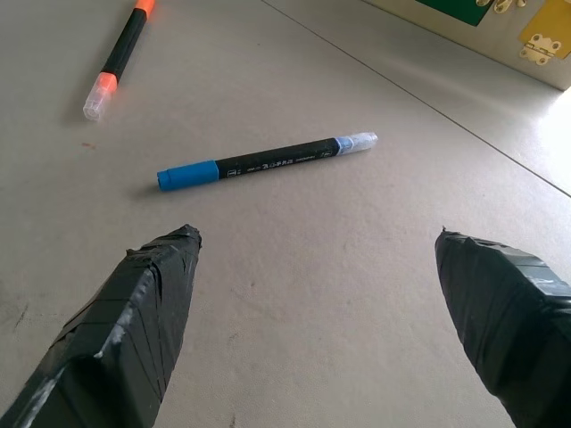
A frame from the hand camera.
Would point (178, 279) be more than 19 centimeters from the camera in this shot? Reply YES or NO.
NO.
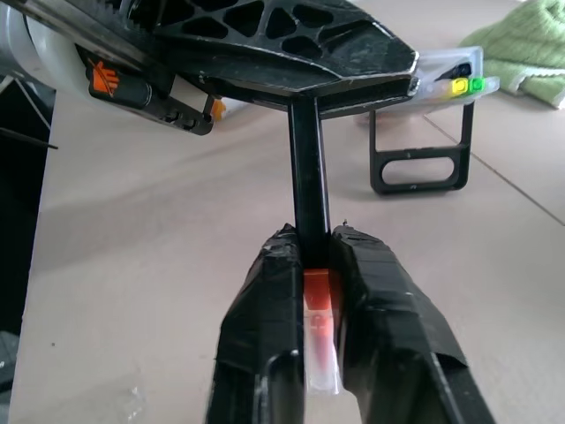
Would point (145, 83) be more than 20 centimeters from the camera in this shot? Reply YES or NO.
NO.
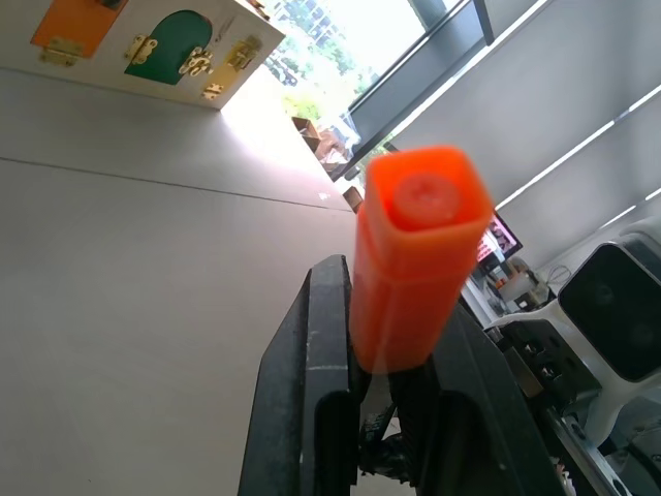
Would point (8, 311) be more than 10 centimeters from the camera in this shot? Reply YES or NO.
YES.
